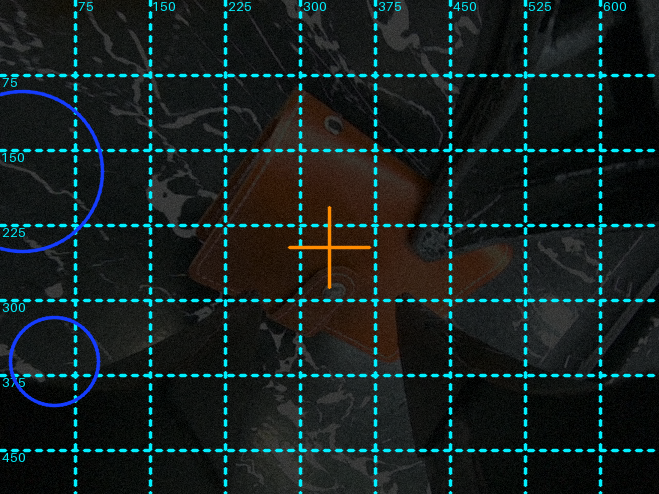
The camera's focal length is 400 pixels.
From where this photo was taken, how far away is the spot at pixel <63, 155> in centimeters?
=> approx. 15.7 centimetres
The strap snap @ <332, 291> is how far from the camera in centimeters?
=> approx. 14.9 centimetres
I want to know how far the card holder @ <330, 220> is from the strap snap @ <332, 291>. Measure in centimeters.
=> approx. 2.7 centimetres
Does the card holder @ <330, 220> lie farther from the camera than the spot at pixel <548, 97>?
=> yes
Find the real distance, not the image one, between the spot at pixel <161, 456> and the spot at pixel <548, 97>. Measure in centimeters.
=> approx. 11.7 centimetres
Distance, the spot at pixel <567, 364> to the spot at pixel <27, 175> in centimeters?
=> approx. 27.6 centimetres
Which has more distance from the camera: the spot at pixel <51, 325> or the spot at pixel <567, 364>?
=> the spot at pixel <567, 364>
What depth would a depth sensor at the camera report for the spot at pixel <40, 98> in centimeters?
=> approx. 15.4 centimetres
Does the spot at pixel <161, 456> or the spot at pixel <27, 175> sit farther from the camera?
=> the spot at pixel <27, 175>
